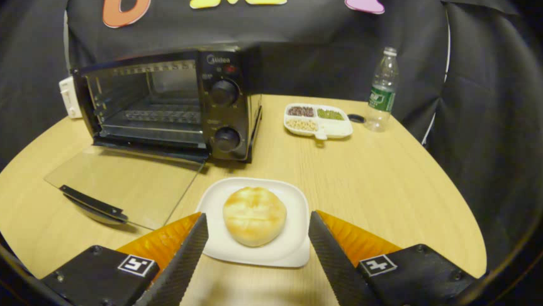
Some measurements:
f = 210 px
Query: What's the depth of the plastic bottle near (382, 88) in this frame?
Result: Roughly 40.0 centimetres
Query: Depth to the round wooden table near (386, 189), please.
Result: Roughly 30.5 centimetres
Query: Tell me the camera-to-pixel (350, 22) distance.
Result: Roughly 54.5 centimetres
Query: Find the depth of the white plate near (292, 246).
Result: Roughly 22.0 centimetres
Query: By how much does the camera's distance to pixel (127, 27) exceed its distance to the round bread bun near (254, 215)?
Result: Roughly 27.8 centimetres
